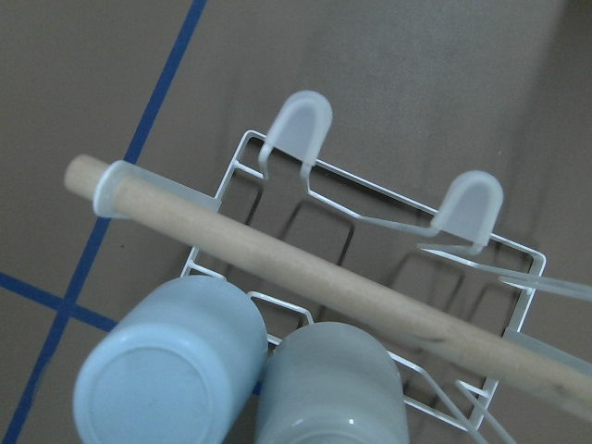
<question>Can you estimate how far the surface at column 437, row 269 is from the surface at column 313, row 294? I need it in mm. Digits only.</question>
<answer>194</answer>
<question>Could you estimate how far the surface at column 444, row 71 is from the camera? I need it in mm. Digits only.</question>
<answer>315</answer>
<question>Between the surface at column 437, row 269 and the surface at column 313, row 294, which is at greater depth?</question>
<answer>surface at column 437, row 269</answer>
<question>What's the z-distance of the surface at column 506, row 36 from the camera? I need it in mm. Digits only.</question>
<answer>316</answer>
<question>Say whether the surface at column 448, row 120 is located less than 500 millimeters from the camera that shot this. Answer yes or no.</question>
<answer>Yes</answer>
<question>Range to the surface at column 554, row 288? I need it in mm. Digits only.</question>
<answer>306</answer>
